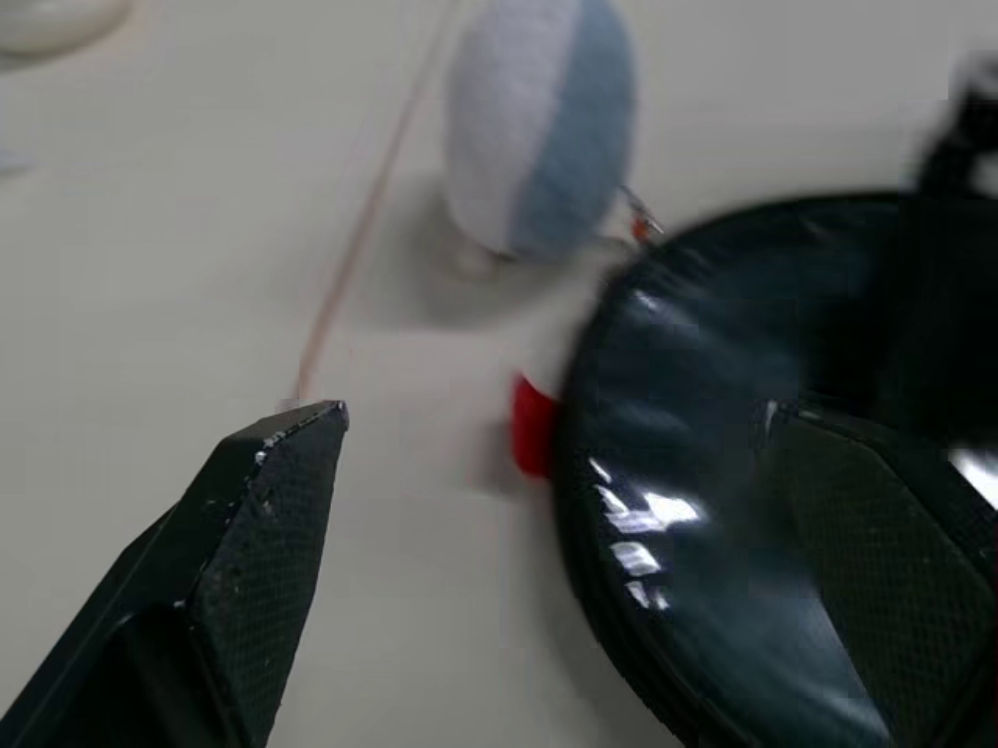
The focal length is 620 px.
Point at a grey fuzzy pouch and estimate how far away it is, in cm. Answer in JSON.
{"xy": [538, 125], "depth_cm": 16.6}
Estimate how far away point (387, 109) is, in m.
0.272
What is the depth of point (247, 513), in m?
0.066
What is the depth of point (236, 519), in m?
0.064
